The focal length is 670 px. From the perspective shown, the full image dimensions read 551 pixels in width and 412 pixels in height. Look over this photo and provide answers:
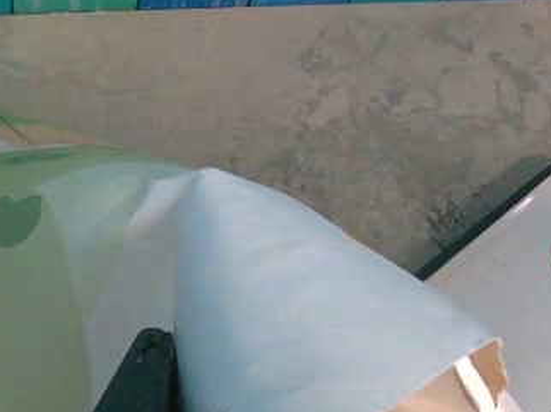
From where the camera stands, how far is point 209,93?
1.489 ft

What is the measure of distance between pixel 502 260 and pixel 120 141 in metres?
0.251

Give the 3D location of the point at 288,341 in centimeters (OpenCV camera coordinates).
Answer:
(0.1, 1.6, 8.2)

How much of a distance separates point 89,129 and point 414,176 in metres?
0.221

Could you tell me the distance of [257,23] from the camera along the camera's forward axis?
1.668 feet

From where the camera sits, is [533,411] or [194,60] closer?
[533,411]

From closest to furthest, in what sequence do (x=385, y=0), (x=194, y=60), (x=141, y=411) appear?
(x=141, y=411) < (x=194, y=60) < (x=385, y=0)

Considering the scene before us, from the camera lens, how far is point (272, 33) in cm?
50.6

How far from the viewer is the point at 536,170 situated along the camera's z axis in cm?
51.3

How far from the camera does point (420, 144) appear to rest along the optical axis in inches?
19.31

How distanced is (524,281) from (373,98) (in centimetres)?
15.9

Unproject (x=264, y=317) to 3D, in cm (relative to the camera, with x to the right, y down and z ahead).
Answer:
(-0.2, 1.4, 8.5)

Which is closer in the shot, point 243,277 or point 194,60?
point 243,277

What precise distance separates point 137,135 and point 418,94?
224 mm

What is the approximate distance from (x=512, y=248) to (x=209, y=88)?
22.3cm

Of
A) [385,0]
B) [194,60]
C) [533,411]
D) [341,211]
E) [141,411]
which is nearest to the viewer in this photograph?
[141,411]

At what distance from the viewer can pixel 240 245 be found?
9.4 centimetres

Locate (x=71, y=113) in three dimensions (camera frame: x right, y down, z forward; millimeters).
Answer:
(-129, -58, 408)

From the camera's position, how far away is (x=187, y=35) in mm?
479

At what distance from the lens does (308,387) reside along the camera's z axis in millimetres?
77

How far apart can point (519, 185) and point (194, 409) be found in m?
0.457

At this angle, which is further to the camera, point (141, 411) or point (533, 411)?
point (533, 411)

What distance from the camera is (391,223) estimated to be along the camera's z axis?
1.453 ft
